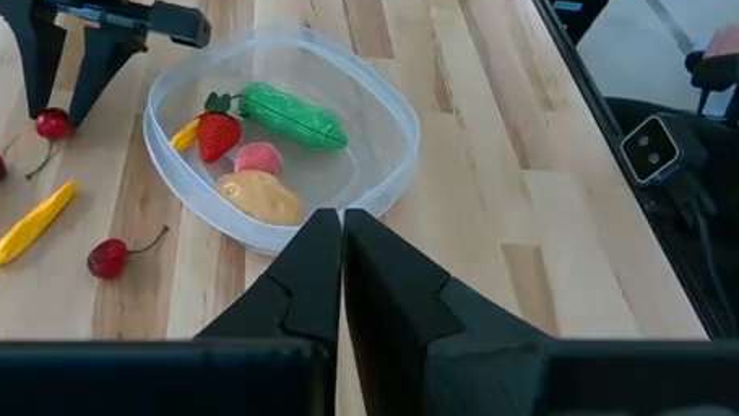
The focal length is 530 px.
With a barrier placed midway between the strawberry at (220, 130) and the yellow pepper at (31, 226), which side of it in the image, right or left, would the arm reach to grab the strawberry at (220, 130)? right
Which edge should a side-to-side scan start from, left or right, if the green pepper at (299, 121) is meant to come after the yellow pepper at (31, 226)? left
